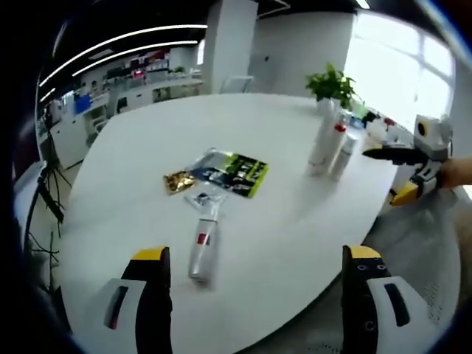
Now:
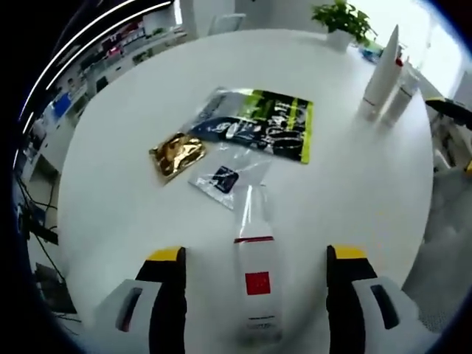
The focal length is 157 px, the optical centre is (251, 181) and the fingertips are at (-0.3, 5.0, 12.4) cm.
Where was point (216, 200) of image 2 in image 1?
[195, 207]
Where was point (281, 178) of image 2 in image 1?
[232, 205]
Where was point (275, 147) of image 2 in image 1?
[235, 188]
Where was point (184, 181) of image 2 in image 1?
[181, 196]
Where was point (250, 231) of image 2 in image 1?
[206, 218]
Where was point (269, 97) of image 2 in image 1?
[241, 159]
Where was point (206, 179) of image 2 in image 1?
[193, 197]
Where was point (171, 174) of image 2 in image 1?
[174, 191]
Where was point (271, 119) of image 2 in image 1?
[237, 172]
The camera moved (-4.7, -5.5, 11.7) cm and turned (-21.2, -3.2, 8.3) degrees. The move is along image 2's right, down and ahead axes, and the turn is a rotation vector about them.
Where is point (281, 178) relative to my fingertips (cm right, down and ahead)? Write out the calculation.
Match in image 1: (232, 205)
Lens distortion: small
With the camera's turn undone = (232, 205) rotated by (21.2, 3.2, -8.3) degrees = (240, 148)
Disparity in x = 240 − 281 = -41 px
Pixels from centre = 240 − 251 = -11 px
Depth = (focal length × move right − pixels from centre × move ahead) / disparity = (157 × (-4.7) − (-11) × 11.7) / (-41) = (-737.9 − (-128.7)) / (-41) = -609.2 / (-41) = 14.9 cm
Right of the camera = (x − centre x) × depth / focal length = (281 − 251) × 14.9 / 157 = 2.8 cm
Down from the camera = (y − centre y) × depth / focal length = (178 − 181) × 14.9 / 157 = -0.3 cm
From the fingertips = (right, down, depth) − fingertips = (2.8, -0.3, 14.9) − (-0.3, 5.0, 12.4) = (3.1, -5.3, 2.5) cm
Would closing now pinch that exact spot? no
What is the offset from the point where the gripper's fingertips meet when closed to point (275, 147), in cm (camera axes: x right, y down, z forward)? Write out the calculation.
Match in image 1: (235, 188)
Lens distortion: small
With the camera's turn undone = (235, 188) rotated by (21.2, 3.2, -8.3) degrees = (240, 130)
Disparity in x = 240 − 275 = -35 px
Pixels from centre = 240 − 251 = -11 px
Depth = (focal length × move right − pixels from centre × move ahead) / disparity = (157 × (-4.7) − (-11) × 11.7) / (-35) = (-737.9 − (-128.7)) / (-35) = -609.2 / (-35) = 17.4 cm
Right of the camera = (x − centre x) × depth / focal length = (275 − 251) × 17.4 / 157 = 2.7 cm
Down from the camera = (y − centre y) × depth / focal length = (147 − 181) × 17.4 / 157 = -3.8 cm
From the fingertips = (right, down, depth) − fingertips = (2.7, -3.8, 17.4) − (-0.3, 5.0, 12.4) = (3.0, -8.8, 5.0) cm
Would closing now pinch that exact spot? no
